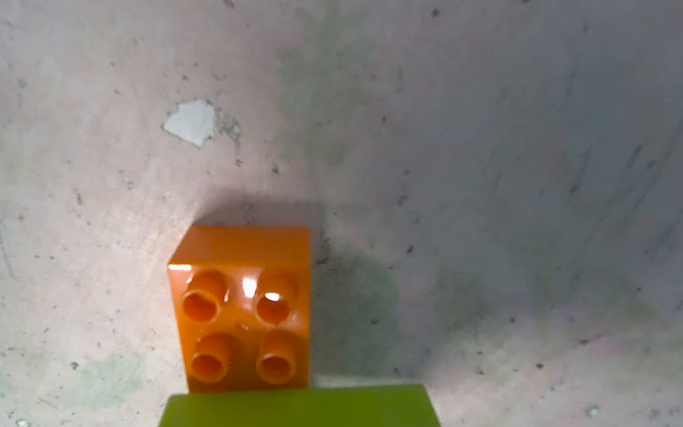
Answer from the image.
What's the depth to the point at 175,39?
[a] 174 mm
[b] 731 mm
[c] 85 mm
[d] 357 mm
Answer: c
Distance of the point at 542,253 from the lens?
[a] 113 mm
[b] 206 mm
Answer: a
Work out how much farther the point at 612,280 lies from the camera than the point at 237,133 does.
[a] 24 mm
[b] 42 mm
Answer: a
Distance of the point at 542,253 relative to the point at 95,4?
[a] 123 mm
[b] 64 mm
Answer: a
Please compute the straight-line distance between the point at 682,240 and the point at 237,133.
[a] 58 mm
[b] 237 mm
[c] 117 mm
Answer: c
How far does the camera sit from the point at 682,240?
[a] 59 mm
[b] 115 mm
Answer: b
